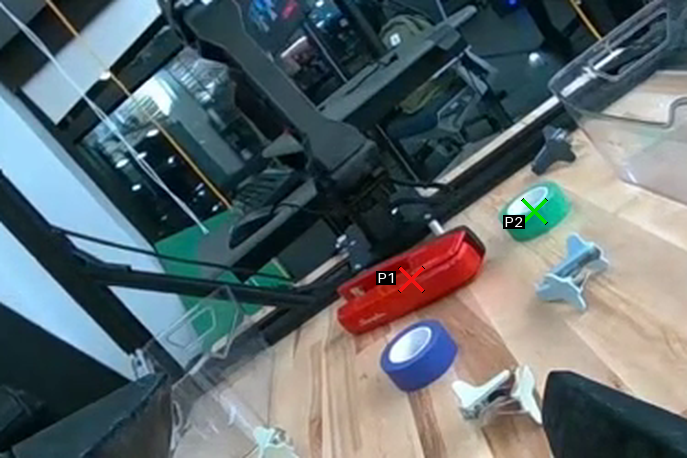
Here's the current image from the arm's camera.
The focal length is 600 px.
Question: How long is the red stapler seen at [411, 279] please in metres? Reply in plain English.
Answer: 0.170 m, roughly.

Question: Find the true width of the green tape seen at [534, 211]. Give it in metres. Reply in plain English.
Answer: 0.061 m

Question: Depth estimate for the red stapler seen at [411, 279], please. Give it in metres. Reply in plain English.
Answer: 0.597 m.

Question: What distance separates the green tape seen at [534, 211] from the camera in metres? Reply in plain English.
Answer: It's 0.551 m away.

